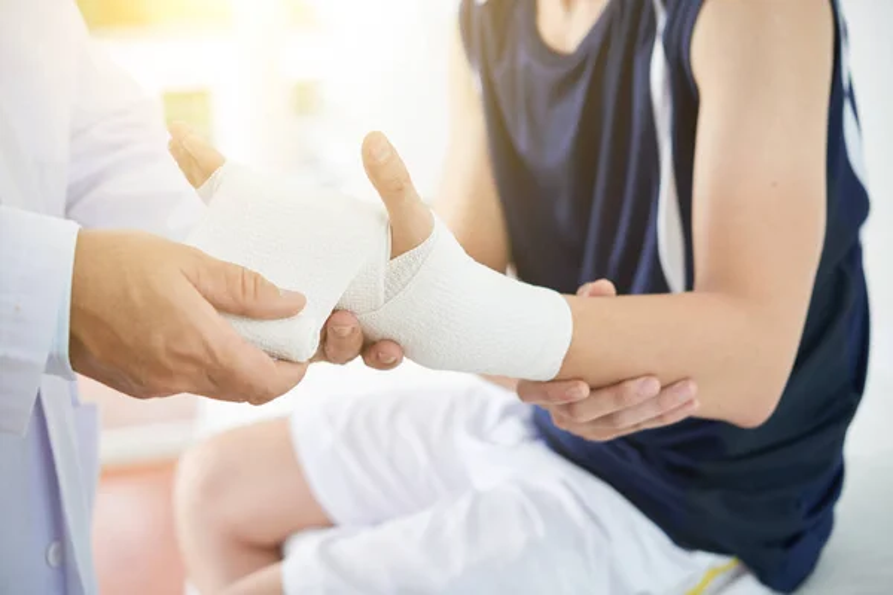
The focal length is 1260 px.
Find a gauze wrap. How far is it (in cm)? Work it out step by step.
Pixel: (374, 283)
Edge pixels: (207, 214), (564, 354)
Span in pixels = sqrt((564 - 207)^2 + (354 - 214)^2) = 383 px
Actual span: about 21.0 cm
Distance from the camera = focal length * actual span / span in pixels = 1260 * 21.0 / 383 = 69.1 cm
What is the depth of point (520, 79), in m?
0.931
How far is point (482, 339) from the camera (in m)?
0.727
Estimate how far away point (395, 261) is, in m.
0.692
